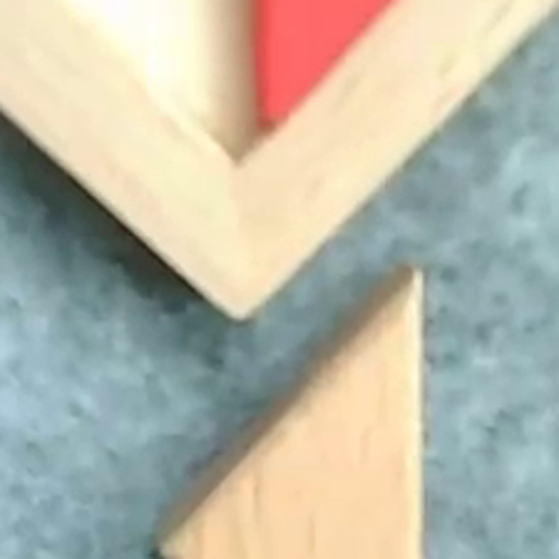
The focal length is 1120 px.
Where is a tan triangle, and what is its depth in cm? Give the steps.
Position in the image: (294, 532)
Edges: (180, 506), (421, 506)
Size in the image = 421 - 180 = 241 px
True size ≈ 2.3 cm
Distance = focal length · true size / size in the image = 1120 · 2.3 / 241 = 10.7 cm
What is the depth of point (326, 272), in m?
0.103
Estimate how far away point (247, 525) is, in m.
0.106
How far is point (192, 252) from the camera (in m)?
0.093
